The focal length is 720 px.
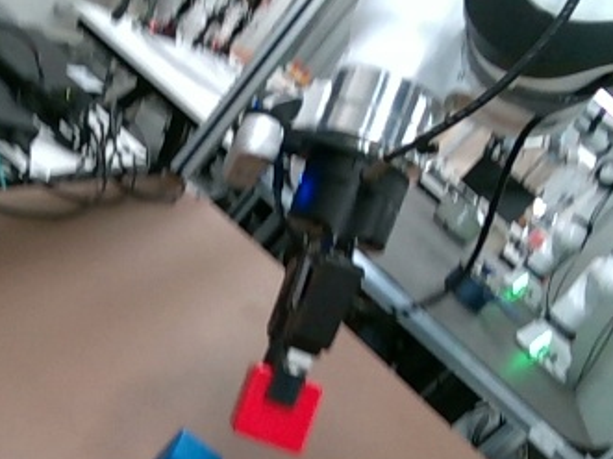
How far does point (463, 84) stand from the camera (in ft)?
1.81

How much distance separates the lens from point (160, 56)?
2.27 meters

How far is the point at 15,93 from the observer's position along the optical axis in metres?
1.06

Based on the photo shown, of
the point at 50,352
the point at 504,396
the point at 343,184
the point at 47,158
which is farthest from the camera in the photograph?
the point at 504,396

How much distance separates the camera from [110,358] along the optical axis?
73.2 centimetres

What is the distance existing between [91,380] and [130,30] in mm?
1804

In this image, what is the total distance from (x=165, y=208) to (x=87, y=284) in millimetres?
396

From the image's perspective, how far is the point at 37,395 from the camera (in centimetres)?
60.6

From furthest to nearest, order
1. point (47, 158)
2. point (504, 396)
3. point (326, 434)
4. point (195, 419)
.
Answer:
point (504, 396) > point (47, 158) > point (326, 434) > point (195, 419)

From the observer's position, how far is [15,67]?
3.473 feet

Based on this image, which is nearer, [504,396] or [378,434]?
[378,434]

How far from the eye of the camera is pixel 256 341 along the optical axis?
1.03 meters

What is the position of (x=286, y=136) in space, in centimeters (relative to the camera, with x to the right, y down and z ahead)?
(-1.8, -7.4, 58.8)

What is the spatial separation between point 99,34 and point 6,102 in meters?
1.15

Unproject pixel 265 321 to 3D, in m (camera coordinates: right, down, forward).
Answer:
(-0.064, 0.143, 1.109)

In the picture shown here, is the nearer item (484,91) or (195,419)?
(484,91)

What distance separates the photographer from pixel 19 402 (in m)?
0.58

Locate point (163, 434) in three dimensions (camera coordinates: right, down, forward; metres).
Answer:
(-0.142, 0.204, 0.691)

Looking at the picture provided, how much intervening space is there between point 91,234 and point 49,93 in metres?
0.29

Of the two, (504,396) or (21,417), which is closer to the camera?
(21,417)

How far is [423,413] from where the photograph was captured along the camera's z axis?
126.9cm

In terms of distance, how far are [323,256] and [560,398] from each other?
1.94 m

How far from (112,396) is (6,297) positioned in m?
0.15
